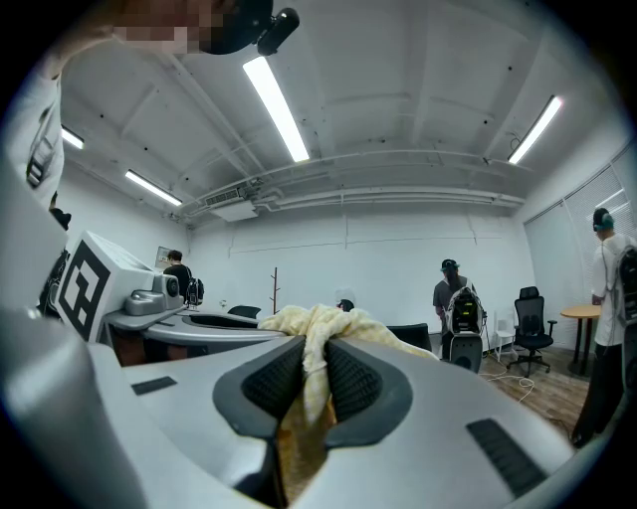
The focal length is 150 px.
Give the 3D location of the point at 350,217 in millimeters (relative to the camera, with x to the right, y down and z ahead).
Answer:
(558, -705, 2604)

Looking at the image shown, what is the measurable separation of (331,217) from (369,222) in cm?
68.1

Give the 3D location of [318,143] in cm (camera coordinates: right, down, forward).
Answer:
(-0.8, -181.8, 208.5)

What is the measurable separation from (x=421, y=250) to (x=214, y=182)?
164.01 inches

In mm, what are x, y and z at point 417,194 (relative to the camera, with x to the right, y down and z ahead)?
(1502, -958, 1976)

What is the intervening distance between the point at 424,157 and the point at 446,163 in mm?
396

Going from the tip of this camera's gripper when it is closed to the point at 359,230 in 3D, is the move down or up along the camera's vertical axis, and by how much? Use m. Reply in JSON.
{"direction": "up", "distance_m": 0.509}

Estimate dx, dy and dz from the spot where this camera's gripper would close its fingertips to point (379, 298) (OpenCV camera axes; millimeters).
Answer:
(935, 598, 2080)

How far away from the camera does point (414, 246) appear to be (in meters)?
2.24

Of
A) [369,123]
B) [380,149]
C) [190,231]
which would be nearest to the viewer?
[369,123]

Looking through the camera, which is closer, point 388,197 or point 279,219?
point 388,197

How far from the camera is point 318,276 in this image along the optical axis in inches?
97.28

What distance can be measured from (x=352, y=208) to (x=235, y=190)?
6.872 ft

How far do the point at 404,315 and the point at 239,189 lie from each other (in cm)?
339.3

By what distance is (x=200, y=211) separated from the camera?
2.90 m

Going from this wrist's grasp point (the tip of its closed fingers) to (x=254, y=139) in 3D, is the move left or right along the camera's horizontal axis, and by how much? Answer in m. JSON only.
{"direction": "left", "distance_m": 1.025}

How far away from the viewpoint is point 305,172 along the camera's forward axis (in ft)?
7.70

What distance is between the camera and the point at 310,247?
263.8 centimetres

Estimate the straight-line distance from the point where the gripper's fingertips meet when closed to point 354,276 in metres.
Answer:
2.33

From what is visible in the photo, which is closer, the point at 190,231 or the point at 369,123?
the point at 369,123

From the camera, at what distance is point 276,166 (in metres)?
2.52

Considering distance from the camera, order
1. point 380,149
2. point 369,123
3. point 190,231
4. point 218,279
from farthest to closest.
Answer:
point 190,231 > point 218,279 > point 380,149 > point 369,123

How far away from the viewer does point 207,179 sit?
2.48 meters

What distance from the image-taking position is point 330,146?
214.0 cm

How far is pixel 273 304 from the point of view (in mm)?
2401

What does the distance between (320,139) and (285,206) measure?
1.23 m

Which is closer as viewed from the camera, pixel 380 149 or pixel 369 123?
pixel 369 123
